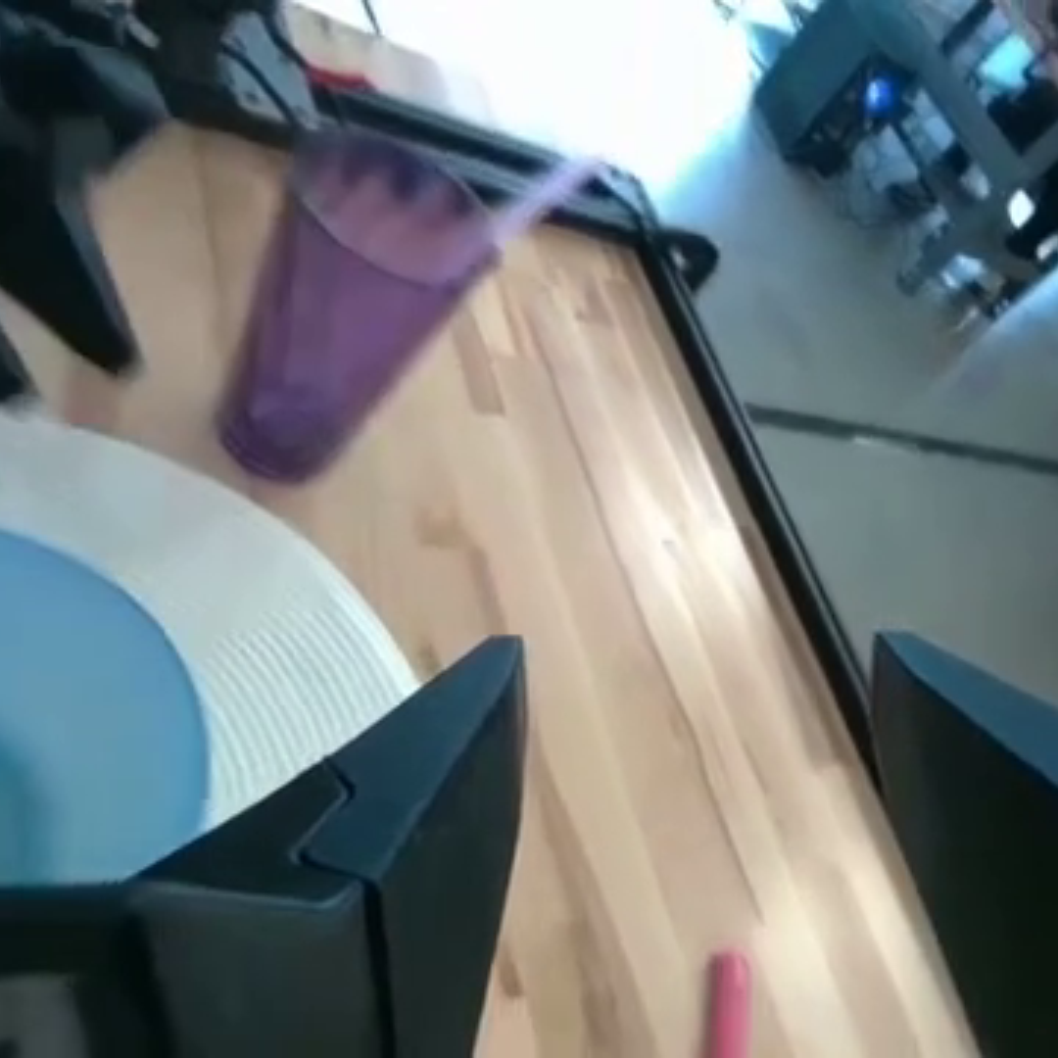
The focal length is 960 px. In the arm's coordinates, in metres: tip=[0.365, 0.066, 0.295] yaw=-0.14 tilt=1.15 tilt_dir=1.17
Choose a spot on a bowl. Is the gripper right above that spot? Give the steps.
Bowl: at (22, 739)
Going straight down, the gripper lands: below the image
Gap right in the image ≈ -0.095 m
Gap up in the image ≈ 0.109 m
Image right, in the arm's axes = (cos(yaw), sin(yaw)) = (cos(-0.14), sin(-0.14)) = (0.990, -0.140)
Image up, in the arm's axes = (-sin(yaw), cos(yaw)) = (0.140, 0.990)
Move = gap right * image right + gap up * image up = -0.095 * (0.990, -0.140) + 0.109 * (0.140, 0.990) = (-0.079, 0.121) m
Goal = tip + move = (0.365, 0.066) + (-0.079, 0.121) = (0.286, 0.187) m
Length of the move = sqrt((-0.079)^2 + 0.121^2) = 0.145 m
Lined up (within 0.02 m)? 0.145 >= 0.02, so no
